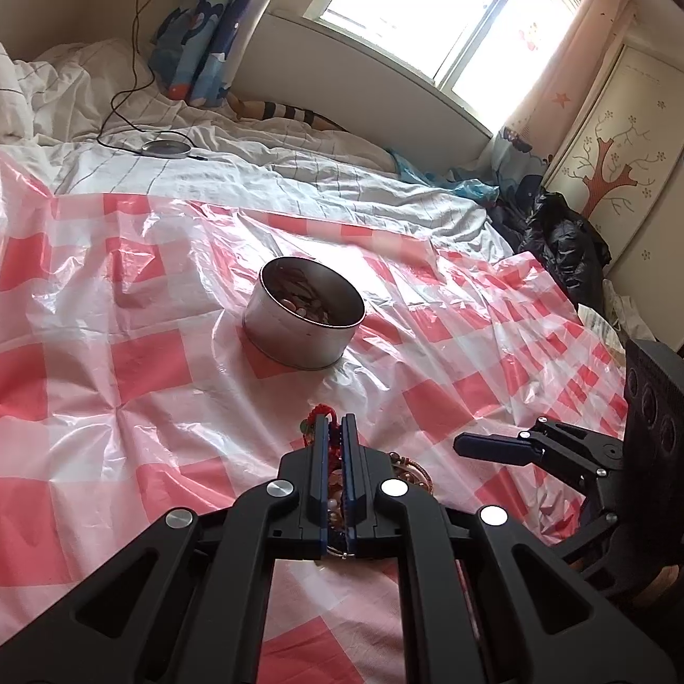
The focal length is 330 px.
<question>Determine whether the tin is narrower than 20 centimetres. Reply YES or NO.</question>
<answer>YES</answer>
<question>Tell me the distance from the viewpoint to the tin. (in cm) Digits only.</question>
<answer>23.7</answer>
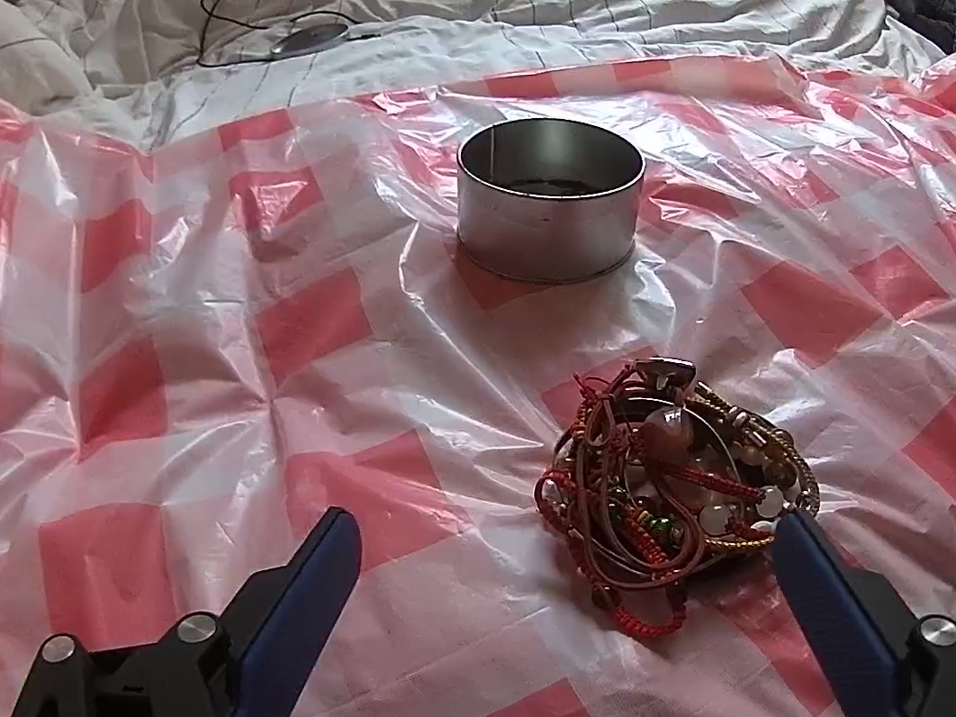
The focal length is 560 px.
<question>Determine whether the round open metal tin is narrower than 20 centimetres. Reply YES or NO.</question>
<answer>YES</answer>
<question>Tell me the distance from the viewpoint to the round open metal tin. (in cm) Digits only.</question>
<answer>24.6</answer>
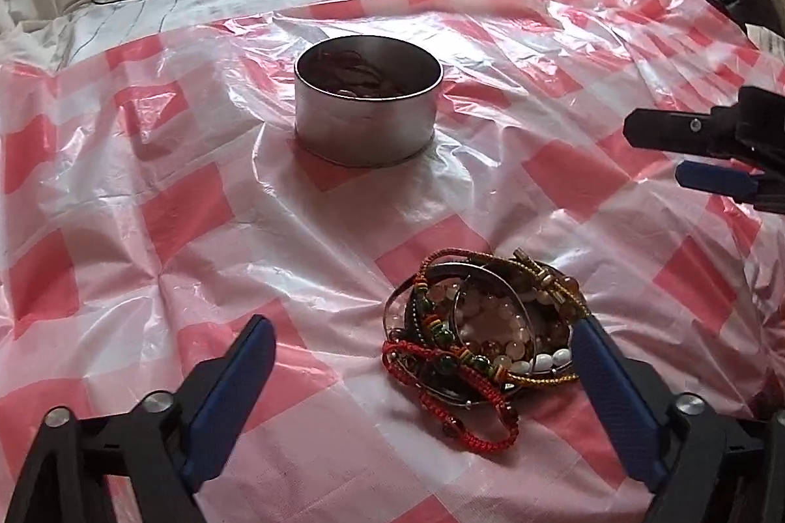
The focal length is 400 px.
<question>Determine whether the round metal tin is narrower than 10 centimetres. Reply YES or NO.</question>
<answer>YES</answer>
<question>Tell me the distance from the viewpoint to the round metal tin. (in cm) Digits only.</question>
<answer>21.7</answer>
